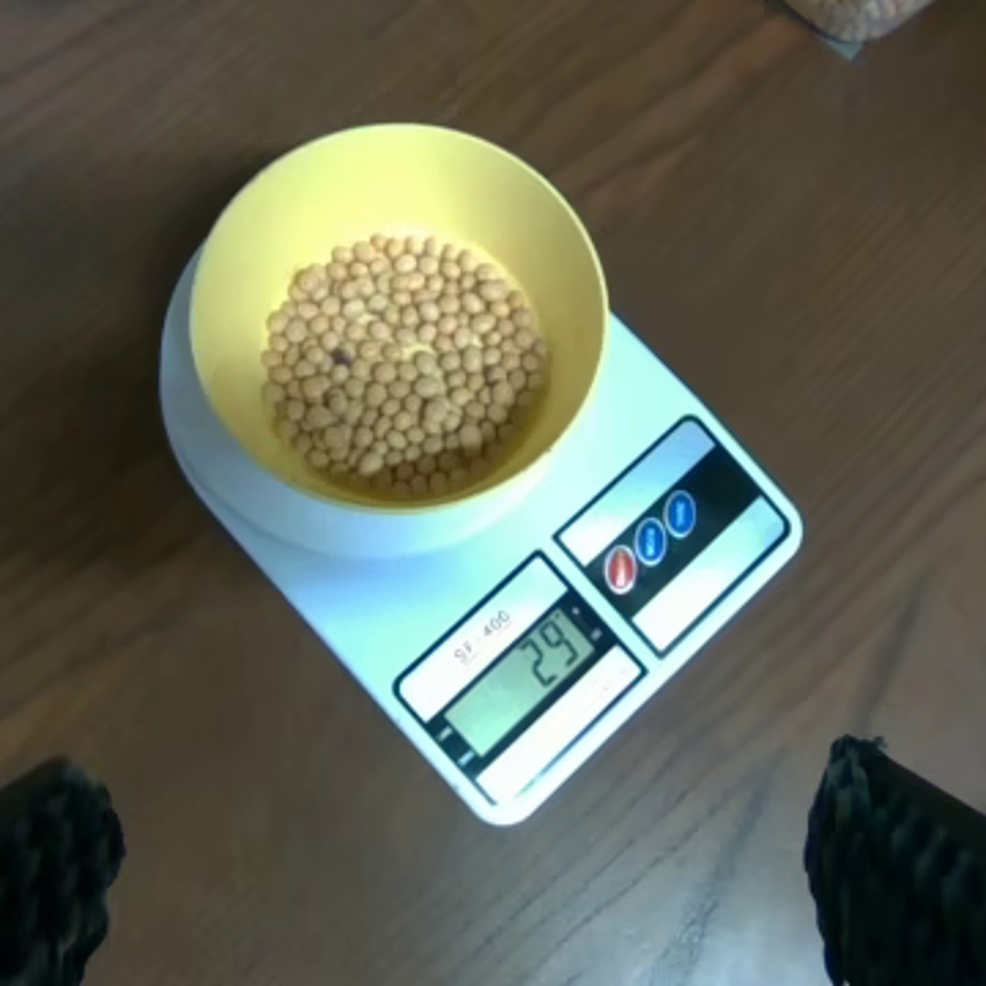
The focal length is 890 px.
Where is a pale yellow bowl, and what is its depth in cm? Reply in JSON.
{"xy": [398, 324], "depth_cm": 29.1}
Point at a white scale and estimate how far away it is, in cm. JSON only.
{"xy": [661, 592], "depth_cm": 30.3}
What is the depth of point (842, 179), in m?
0.363
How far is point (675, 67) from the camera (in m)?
0.374
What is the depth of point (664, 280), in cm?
35.0
